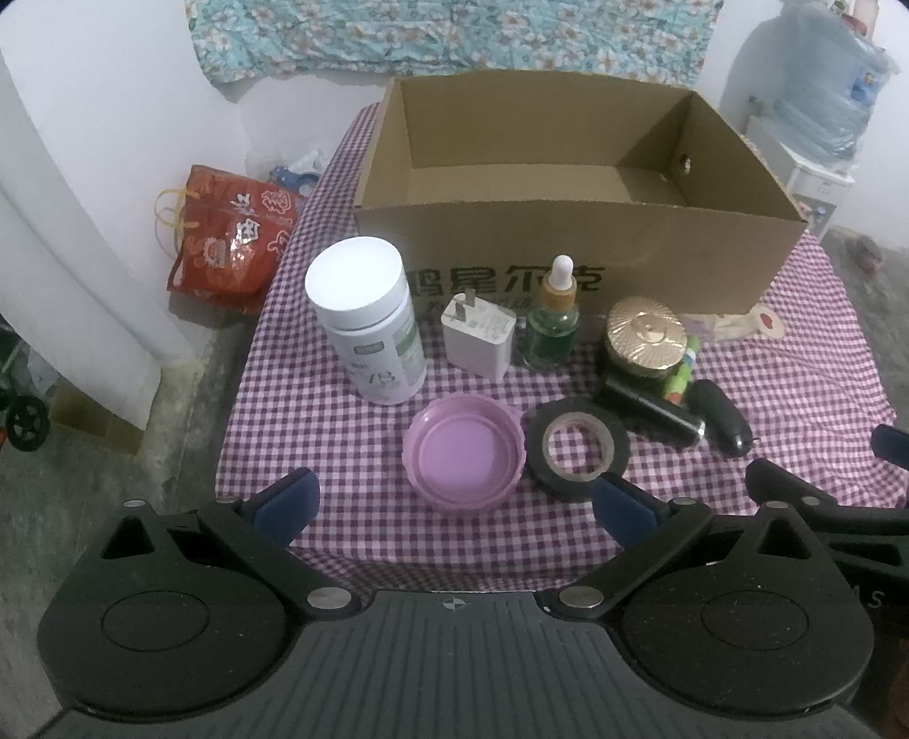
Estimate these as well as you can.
To bring the cardboard box located at [487, 175] over to the purple bowl located at [465, 455], does the robot need to move it down or up in the image?
Answer:
Down.
Does the purple bowl located at [465, 455] have a width smaller than 11cm?
Answer:
Yep.
Given the location of the cardboard box located at [487, 175], what camera-frame translation (left/right, up/down, forward/back) would bring the white container located at [392, 365] to it? In centimeters, please.
Answer:
Right: 7.0cm, then up: 20.8cm, then forward: 16.2cm.
